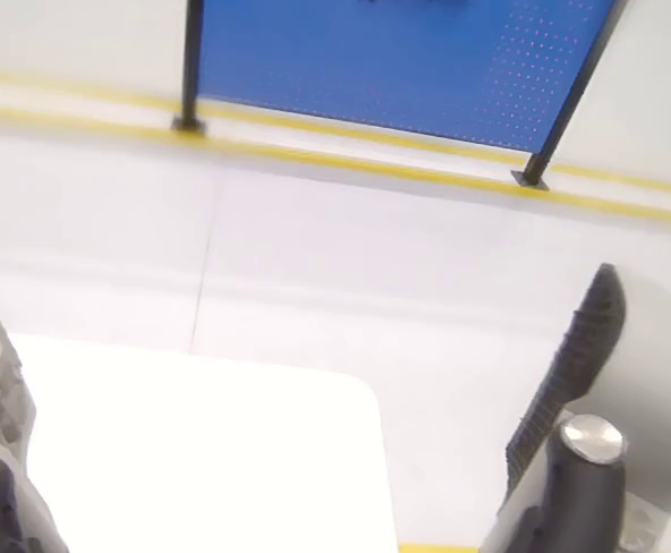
the spot at (324, 54) depth estimate ... 2.0m
the spot at (288, 1) depth value ... 1.9m
farthest of the spot at (473, 284) and the spot at (443, 151) ... the spot at (443, 151)
the spot at (401, 149) or the spot at (189, 432) in front ... the spot at (189, 432)
camera depth of the spot at (500, 222) ... 2.0m
the spot at (443, 151) → the spot at (189, 432) length ... 2.1m
